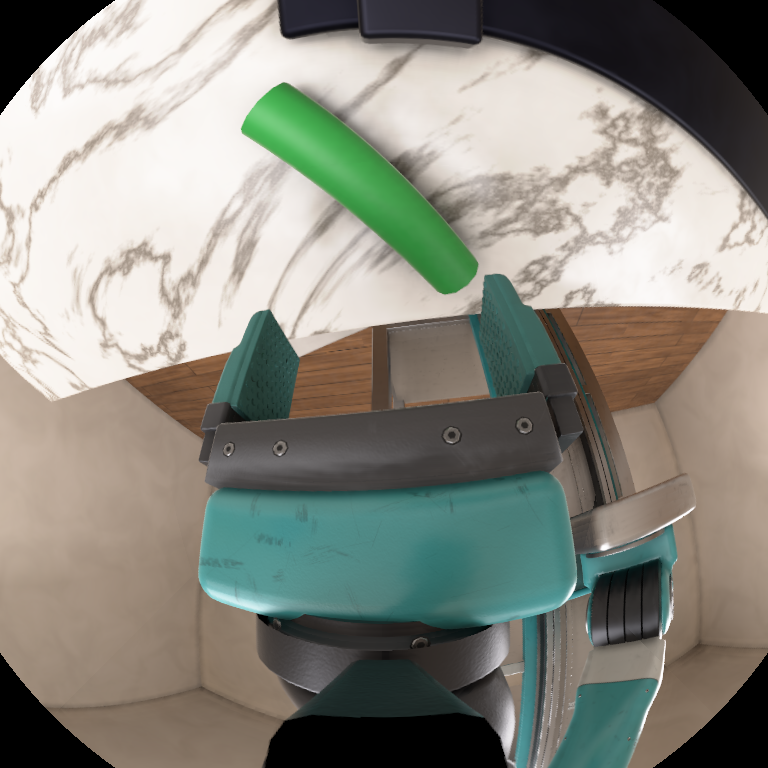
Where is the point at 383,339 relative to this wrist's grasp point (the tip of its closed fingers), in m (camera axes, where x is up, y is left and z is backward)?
(0.082, -0.001, -0.573)

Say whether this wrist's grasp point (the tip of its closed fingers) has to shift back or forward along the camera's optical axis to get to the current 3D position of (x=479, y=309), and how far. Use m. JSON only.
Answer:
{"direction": "forward", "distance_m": 0.073}

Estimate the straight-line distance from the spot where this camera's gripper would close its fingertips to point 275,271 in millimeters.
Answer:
94

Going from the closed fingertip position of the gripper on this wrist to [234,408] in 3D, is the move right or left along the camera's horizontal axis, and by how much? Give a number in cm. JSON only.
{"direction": "left", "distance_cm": 5.1}

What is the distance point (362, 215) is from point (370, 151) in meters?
0.032

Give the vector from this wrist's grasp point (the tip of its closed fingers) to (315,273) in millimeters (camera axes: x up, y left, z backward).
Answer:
(44, 43, -46)

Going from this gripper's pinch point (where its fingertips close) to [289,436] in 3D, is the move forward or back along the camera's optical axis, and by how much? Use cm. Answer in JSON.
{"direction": "back", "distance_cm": 5.8}

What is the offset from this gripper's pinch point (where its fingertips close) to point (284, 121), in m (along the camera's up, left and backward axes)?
(0.075, 0.038, 0.055)

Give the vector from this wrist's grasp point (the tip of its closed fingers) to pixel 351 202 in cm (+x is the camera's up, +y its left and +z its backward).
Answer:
(5.3, 1.3, 1.8)

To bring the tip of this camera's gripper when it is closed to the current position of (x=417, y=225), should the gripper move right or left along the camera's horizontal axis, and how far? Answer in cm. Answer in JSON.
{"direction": "right", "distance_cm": 1.8}

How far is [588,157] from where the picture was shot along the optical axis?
94mm

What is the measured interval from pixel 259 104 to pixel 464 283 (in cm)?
13.6

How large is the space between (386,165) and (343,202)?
0.027 meters

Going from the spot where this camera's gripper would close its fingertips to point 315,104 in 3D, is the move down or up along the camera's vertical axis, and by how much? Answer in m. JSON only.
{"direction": "up", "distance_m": 0.088}

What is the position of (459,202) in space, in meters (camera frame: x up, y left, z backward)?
(0.103, -0.043, -0.133)

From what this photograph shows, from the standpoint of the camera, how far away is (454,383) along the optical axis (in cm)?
92.7

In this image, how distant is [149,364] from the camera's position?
243 mm

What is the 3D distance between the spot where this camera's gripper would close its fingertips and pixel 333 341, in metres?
1.155

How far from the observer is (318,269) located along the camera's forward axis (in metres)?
0.172

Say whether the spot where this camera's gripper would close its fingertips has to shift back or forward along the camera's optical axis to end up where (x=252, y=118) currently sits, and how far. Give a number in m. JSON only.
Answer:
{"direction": "back", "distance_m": 0.059}
